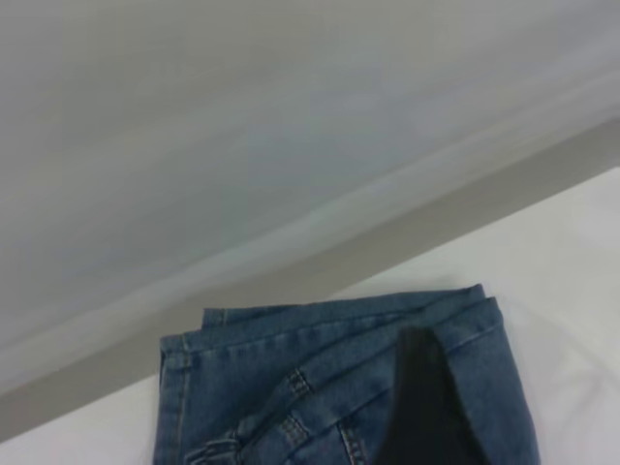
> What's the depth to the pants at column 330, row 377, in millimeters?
441 mm.
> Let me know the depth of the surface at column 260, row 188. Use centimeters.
41.4 cm.
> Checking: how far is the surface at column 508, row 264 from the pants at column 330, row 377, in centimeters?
17.9 cm.
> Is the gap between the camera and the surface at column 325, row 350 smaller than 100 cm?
Yes.
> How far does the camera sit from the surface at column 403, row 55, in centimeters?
35.6 cm.
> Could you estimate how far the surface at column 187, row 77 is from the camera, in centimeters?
28.7 cm.
